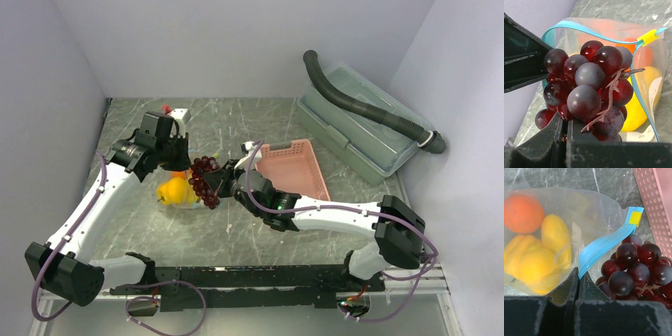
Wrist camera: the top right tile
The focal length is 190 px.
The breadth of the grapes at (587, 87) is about 1.9 centimeters.
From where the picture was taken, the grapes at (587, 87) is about 11.3 centimeters away.
